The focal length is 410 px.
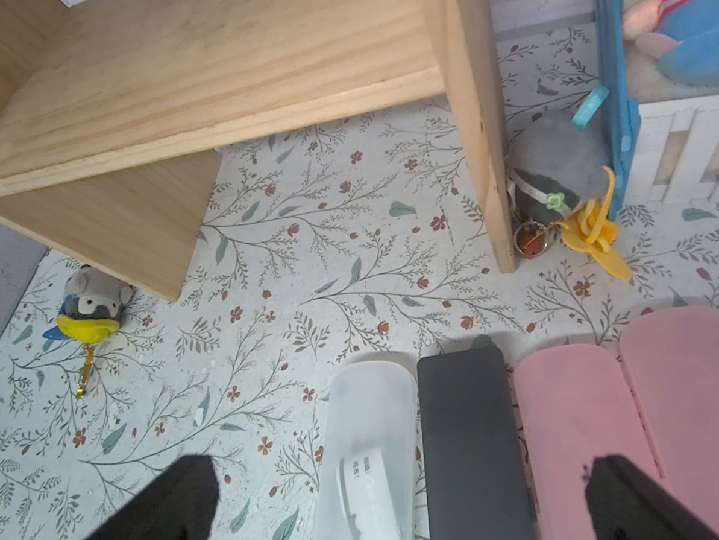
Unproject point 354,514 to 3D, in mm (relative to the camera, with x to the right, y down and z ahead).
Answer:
(-2, 168, 310)

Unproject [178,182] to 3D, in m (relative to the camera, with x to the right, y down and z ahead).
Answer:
(-0.217, -0.101, 0.516)

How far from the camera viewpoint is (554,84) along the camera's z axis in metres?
0.401

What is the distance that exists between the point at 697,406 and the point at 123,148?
15.54 inches

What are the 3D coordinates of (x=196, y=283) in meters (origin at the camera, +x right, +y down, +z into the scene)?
(-0.189, 0.013, 0.503)

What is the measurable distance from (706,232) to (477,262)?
180 mm

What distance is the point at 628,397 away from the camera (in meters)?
0.265

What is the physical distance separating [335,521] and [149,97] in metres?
0.314

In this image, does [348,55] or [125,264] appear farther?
[125,264]

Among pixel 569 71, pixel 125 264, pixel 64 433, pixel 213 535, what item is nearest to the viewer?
pixel 213 535

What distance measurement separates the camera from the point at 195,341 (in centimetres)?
46.6

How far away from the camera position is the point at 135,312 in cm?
52.8

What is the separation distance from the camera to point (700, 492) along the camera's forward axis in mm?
236

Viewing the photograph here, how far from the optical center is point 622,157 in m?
0.256

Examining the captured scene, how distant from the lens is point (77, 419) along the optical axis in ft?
1.616

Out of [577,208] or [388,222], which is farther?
[388,222]

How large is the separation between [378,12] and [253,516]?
36.6 centimetres

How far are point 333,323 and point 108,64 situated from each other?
264mm

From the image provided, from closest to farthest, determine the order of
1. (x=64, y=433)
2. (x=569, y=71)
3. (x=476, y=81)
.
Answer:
(x=476, y=81) → (x=569, y=71) → (x=64, y=433)

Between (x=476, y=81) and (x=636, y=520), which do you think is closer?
(x=636, y=520)

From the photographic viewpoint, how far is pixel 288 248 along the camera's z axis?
46.4 cm

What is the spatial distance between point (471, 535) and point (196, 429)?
0.902 feet

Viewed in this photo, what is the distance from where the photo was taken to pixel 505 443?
0.281m
